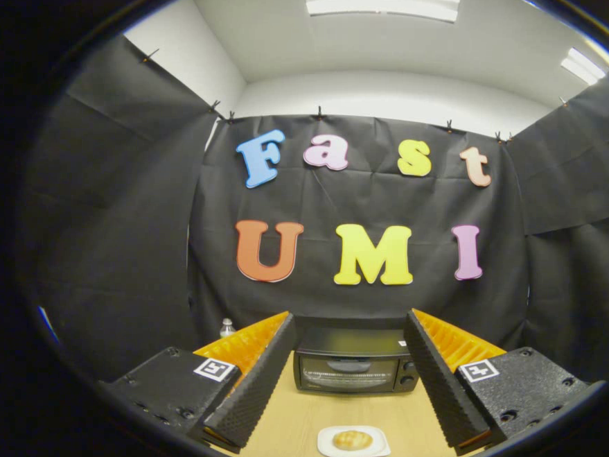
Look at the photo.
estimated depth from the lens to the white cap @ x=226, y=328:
639 mm
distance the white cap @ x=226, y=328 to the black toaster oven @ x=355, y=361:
424 mm
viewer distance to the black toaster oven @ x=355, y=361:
461 mm
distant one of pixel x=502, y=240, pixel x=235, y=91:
Pixel x=235, y=91
